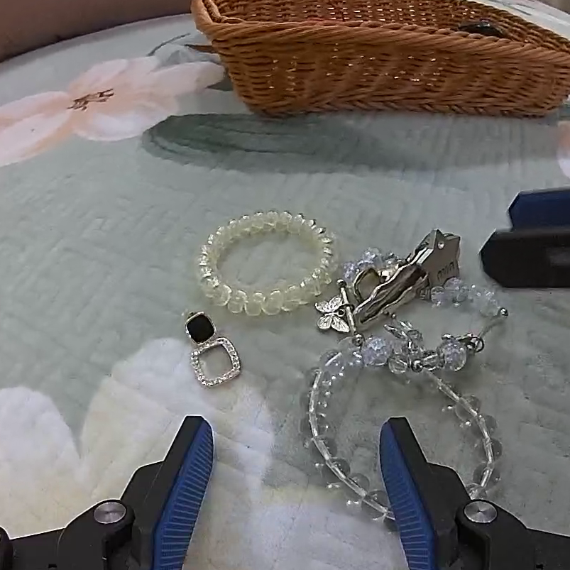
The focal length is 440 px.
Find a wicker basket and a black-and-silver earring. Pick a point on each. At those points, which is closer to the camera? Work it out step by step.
Wicker basket: pixel (294, 48), depth ≈ 19.5 cm
Black-and-silver earring: pixel (200, 326), depth ≈ 14.0 cm
Depths: 14.0 < 19.5
Closer to the camera: black-and-silver earring
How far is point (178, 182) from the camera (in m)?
0.20
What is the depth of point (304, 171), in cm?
20.9
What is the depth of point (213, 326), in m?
0.14
